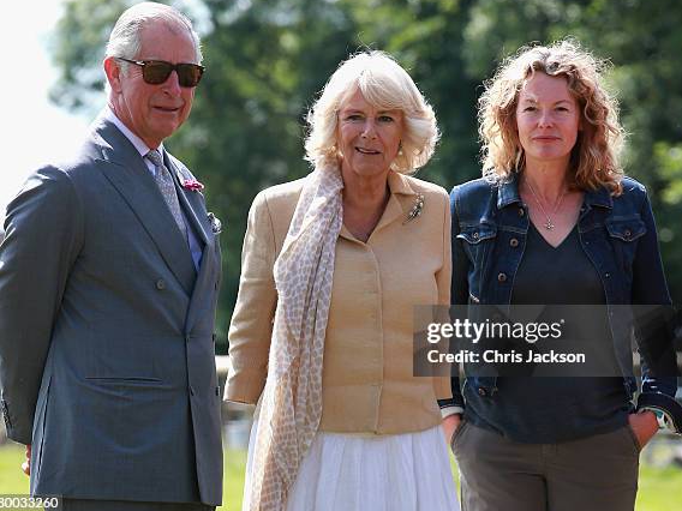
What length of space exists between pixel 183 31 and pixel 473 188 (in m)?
1.72

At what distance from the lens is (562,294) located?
9694 mm

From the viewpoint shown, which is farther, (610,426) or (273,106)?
(273,106)

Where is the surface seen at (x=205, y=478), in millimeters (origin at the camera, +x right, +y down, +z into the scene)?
(-414, 683, 8603)

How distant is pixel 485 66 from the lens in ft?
150

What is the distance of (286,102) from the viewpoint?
2478 inches

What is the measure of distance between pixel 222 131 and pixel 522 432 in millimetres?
48986

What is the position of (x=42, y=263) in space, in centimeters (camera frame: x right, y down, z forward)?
(-86, 2, 812)

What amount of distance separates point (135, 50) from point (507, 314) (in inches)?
72.8

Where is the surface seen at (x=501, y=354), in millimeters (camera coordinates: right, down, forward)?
(574, 355, 10046)

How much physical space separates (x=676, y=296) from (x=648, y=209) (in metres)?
40.3

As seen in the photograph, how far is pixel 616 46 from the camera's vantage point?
148 feet

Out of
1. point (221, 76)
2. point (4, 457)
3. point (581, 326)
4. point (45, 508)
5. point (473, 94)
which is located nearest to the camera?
point (45, 508)

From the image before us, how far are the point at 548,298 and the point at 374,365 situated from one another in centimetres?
86

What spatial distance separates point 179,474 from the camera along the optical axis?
27.8 feet

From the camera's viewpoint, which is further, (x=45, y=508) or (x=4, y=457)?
(x=4, y=457)

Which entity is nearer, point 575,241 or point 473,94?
point 575,241

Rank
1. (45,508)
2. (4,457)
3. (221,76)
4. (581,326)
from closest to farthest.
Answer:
1. (45,508)
2. (581,326)
3. (4,457)
4. (221,76)

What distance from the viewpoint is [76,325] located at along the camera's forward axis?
832 cm

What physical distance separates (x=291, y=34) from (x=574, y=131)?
174 feet

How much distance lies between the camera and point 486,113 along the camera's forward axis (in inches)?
415

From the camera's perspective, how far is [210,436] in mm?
8728

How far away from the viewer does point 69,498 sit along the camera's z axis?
27.1 ft
